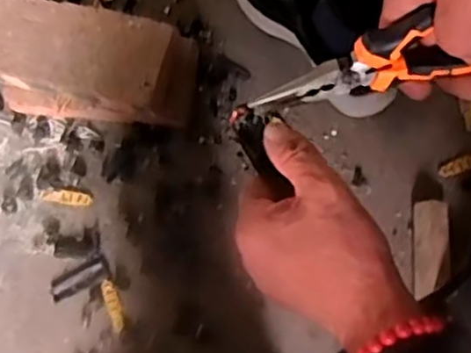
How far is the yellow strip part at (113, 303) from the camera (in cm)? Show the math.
Endpoints: (105, 279), (122, 332)
True span ≈ 6.7 cm
Span in the image = √((122 - 105)² + (332 - 279)²) = 56 px
Focal length ≈ 680 px
Distance from the camera = focal length · true span / span in the image = 680 · 6.7 / 56 = 81.4 cm
